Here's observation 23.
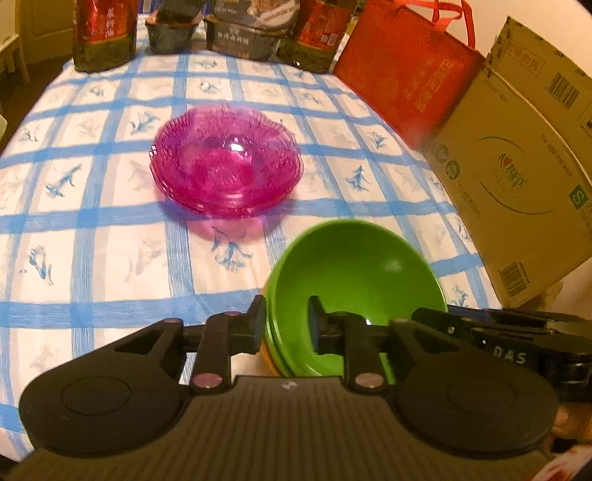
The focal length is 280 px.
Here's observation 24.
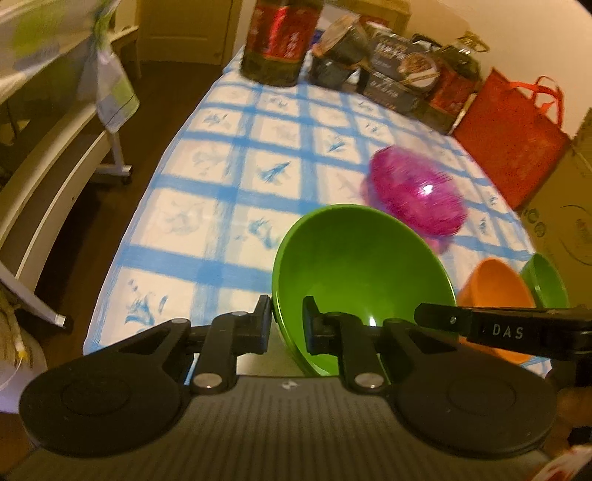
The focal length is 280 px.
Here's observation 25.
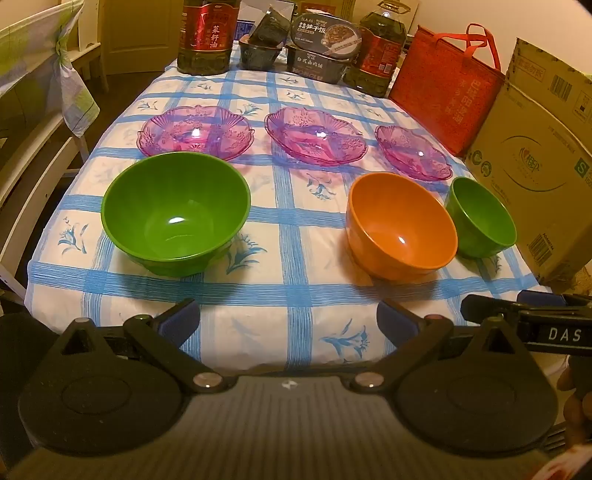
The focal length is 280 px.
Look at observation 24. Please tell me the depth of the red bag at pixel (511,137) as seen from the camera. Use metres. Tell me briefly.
I'd estimate 0.550 metres.
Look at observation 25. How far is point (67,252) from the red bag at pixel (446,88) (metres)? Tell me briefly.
~0.906 metres
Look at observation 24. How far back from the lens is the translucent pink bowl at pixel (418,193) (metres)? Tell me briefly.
Estimated at 0.459 metres.
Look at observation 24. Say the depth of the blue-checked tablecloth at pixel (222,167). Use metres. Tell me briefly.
Its depth is about 0.385 metres.
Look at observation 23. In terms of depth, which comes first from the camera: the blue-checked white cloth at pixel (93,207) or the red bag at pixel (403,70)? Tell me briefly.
The blue-checked white cloth is closer to the camera.
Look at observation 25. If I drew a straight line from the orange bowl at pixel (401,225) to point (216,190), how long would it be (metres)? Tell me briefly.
Straight line: 0.256 metres.
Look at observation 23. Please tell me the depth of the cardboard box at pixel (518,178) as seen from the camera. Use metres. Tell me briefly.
Somewhere near 0.353 metres.
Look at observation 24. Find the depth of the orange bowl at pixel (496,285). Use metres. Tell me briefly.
About 0.316 metres.
